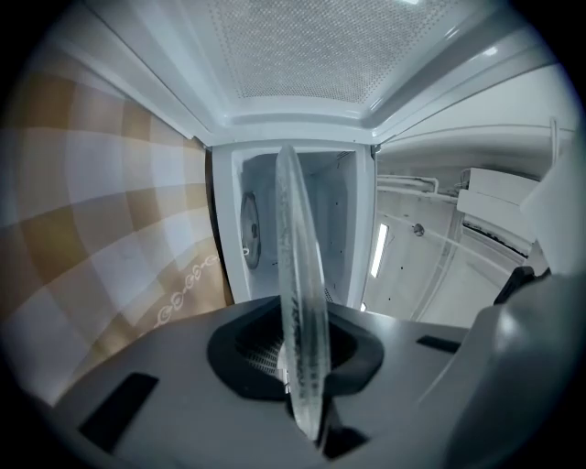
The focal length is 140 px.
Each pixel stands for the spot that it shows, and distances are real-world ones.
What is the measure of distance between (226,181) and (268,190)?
0.28m

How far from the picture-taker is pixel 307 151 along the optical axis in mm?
184

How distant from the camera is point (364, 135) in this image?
0.451 feet

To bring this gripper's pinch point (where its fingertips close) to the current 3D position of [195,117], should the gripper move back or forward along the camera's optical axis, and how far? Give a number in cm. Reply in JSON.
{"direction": "back", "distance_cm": 2.6}

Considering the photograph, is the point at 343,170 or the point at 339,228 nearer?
the point at 343,170

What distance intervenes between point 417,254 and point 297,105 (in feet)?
11.76

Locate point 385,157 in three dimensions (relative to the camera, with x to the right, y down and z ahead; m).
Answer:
(1.627, -1.327, 2.032)

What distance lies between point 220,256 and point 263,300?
14.6 cm

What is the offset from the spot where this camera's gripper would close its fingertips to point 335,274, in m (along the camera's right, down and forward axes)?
(0.088, 0.046, 0.193)

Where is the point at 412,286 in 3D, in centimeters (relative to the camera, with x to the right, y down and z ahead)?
(271.6, 126.5, 246.7)

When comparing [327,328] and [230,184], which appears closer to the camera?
[327,328]

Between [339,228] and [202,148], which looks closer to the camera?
[202,148]

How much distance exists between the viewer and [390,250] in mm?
3229

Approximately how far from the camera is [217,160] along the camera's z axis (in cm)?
16.2

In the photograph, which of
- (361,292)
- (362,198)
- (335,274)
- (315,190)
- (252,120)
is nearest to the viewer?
(252,120)

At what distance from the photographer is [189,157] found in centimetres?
12.3

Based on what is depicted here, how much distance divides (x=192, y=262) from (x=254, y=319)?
0.11m

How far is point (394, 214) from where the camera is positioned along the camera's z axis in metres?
3.05

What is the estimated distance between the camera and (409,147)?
1289mm

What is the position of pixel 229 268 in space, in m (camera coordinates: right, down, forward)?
(-0.101, 0.059, 0.201)

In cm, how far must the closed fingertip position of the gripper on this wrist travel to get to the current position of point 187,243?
13.1

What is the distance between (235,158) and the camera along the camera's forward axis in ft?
0.57

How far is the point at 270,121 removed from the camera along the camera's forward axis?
0.386 feet

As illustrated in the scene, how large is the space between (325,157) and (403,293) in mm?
4009

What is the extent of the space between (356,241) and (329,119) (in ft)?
0.57

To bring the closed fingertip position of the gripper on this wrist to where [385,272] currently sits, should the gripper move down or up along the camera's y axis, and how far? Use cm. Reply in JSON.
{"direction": "down", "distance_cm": 111.6}

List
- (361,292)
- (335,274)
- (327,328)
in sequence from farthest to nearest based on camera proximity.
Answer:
1. (335,274)
2. (361,292)
3. (327,328)
